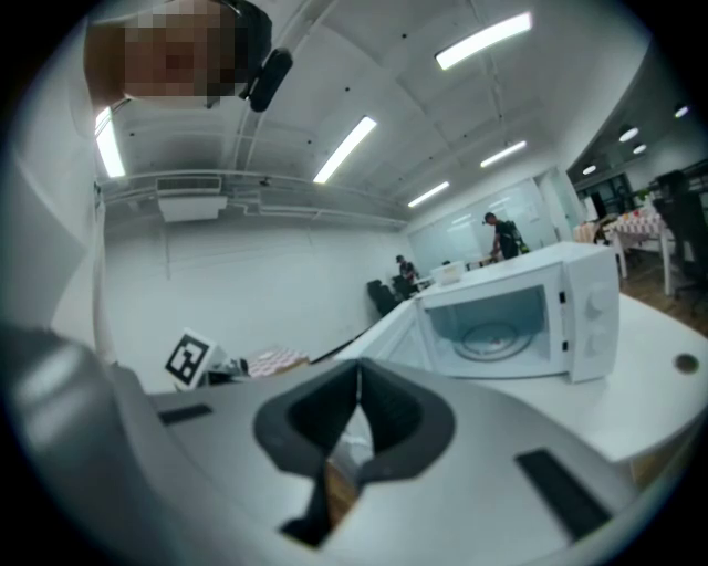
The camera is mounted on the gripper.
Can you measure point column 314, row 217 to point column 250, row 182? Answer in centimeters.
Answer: Approx. 141.4 centimeters
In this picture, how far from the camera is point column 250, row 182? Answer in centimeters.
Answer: Approx. 240.3 centimeters
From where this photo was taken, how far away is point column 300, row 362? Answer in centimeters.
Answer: Approx. 105.8 centimeters
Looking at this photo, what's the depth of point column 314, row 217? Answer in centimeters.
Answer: Approx. 334.1 centimeters
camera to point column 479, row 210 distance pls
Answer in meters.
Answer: Approx. 4.130 meters
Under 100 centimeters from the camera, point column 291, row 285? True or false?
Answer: False
